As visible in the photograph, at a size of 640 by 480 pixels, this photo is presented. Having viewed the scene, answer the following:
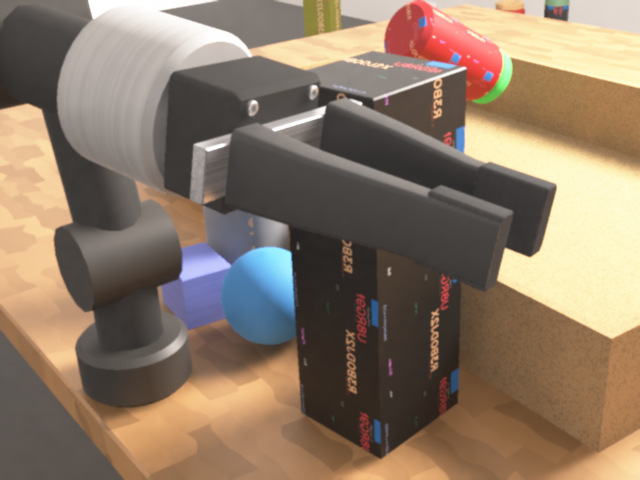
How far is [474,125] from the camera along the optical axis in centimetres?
101.0

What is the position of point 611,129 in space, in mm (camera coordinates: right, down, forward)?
(303, -115, 910)

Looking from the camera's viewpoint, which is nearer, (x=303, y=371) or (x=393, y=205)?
(x=393, y=205)

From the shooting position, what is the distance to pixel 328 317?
48.3 centimetres

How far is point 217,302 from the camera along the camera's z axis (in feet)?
2.080

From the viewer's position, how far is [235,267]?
23.12 inches

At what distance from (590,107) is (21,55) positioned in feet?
2.322

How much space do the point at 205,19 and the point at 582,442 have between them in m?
4.787

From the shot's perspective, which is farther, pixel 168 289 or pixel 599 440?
pixel 168 289

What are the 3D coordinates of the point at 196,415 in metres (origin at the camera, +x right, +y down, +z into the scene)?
(-0.076, 0.108, 0.538)

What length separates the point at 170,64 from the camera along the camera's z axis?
0.986ft

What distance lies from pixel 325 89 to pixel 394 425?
19.4 cm

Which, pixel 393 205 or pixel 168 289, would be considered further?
pixel 168 289

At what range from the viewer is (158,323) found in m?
0.553

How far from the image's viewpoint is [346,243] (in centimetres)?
45.1

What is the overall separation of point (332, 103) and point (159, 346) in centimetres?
27.8

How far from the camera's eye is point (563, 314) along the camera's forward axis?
0.482 metres
